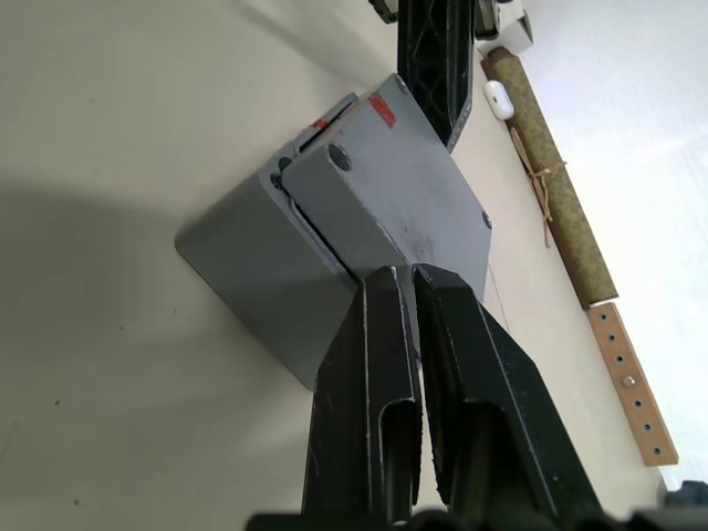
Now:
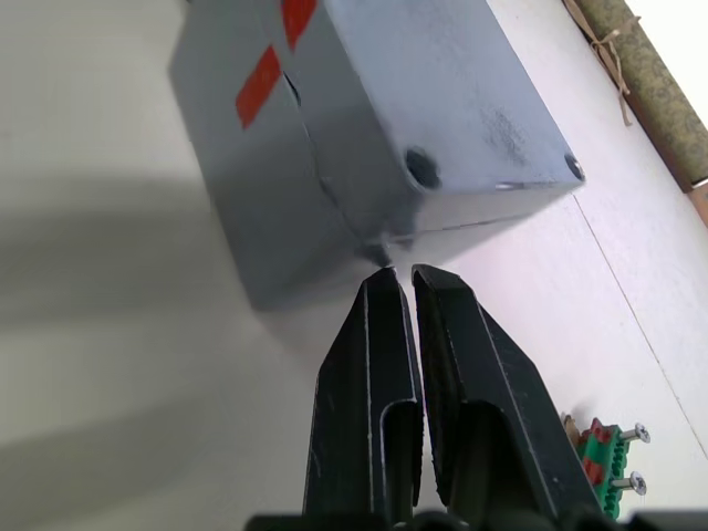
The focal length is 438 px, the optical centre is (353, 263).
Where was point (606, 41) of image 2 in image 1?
[539, 175]
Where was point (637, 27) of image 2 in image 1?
[563, 169]
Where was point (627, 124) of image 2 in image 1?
[547, 246]
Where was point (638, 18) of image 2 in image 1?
[565, 163]
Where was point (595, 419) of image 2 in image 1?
hidden
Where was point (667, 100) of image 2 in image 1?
[579, 232]
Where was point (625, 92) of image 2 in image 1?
[549, 219]
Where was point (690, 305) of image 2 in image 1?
[577, 405]
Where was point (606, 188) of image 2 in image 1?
[525, 298]
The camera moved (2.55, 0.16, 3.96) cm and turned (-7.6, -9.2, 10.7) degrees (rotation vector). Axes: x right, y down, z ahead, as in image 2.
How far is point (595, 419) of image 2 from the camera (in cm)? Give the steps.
In image 1: hidden, so can't triangulate
Depth by eye ≈ 15.6 cm
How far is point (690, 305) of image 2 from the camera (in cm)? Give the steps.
In image 1: (577, 405)
Lens distortion: small
Without the rotation = (577, 405) rotated by (7.6, 9.2, -10.7) degrees = (686, 301)
Shift in x = 686 - 690 = -4 px, too small to triangulate
Depth by eye ≈ 29.6 cm
